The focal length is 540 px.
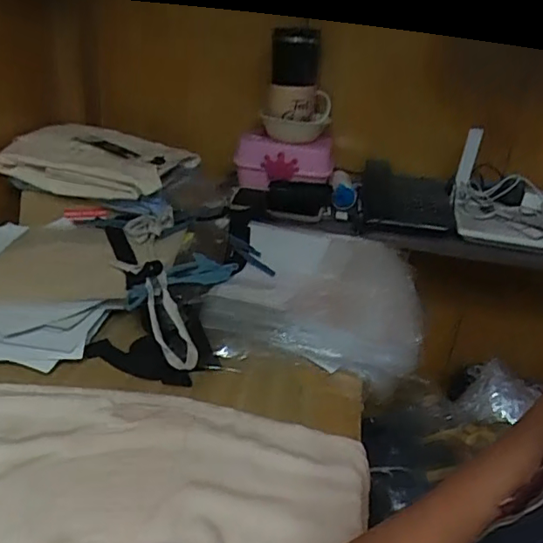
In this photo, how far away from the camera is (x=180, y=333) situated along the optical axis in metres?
0.666

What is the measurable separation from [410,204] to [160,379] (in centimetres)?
55.6

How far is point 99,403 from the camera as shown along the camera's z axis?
576mm

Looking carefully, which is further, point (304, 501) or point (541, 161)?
point (541, 161)

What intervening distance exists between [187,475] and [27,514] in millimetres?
135

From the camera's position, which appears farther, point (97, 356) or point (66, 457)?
point (97, 356)

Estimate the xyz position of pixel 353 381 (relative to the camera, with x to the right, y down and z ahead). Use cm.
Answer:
(9.7, 13.0, 64.5)

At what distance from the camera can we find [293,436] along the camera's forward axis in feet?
1.837

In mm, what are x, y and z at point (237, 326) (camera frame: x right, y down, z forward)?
(-44, 69, 689)

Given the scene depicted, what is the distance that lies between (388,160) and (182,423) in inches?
26.91

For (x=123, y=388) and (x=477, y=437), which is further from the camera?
(x=477, y=437)

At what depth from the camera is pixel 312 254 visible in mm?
796

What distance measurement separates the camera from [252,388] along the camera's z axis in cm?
62.2

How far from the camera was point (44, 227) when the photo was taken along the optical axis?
2.909ft

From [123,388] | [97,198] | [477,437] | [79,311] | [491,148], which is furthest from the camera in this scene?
[491,148]

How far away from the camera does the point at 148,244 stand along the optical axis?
31.54 inches

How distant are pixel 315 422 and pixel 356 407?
55 mm

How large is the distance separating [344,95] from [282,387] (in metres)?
0.534

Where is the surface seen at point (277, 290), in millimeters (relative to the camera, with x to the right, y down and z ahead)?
(8, 25, 721)

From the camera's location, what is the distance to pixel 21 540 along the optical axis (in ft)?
1.413

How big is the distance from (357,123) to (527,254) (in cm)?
37.0

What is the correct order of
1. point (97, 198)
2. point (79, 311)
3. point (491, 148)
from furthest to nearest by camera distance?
1. point (491, 148)
2. point (97, 198)
3. point (79, 311)

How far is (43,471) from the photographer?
0.491 meters
